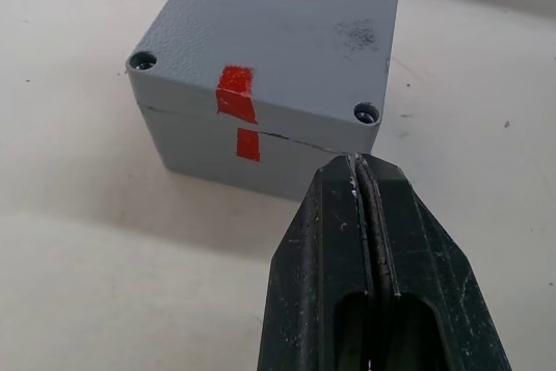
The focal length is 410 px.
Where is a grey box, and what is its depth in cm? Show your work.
Position in the image: (257, 71)
Edge pixels: (139, 45), (383, 99)
Span in pixels = √((383 - 139)² + (99 - 45)²) = 250 px
Physical span ≈ 7.2 cm
Depth = focal length · physical span / span in pixels = 410 · 7.2 / 250 = 11.8 cm
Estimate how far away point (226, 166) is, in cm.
14.6
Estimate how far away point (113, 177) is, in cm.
15.6
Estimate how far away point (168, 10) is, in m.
0.128
